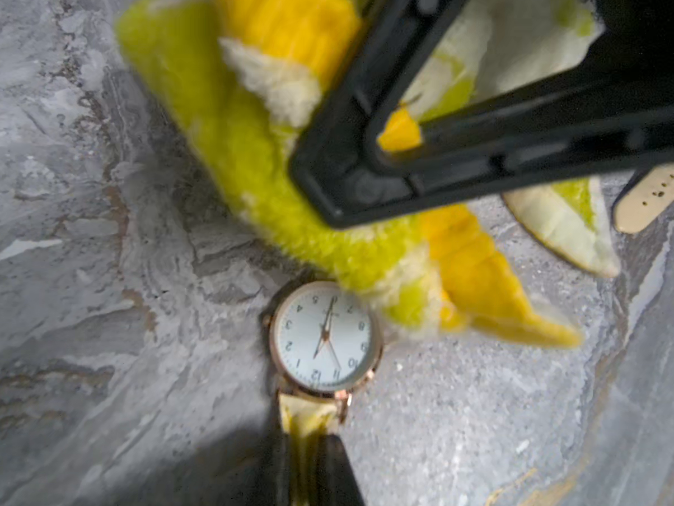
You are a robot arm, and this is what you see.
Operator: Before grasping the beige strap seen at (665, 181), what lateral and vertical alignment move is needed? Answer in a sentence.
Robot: The sideways and vertical offset from the gripper's axis to the beige strap seen at (665, 181) is 147 millimetres right and 40 millimetres up.
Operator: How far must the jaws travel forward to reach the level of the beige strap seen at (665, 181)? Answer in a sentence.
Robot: The forward distance from the fingertips along the gripper's pointing direction to the beige strap seen at (665, 181) is 86 millimetres.
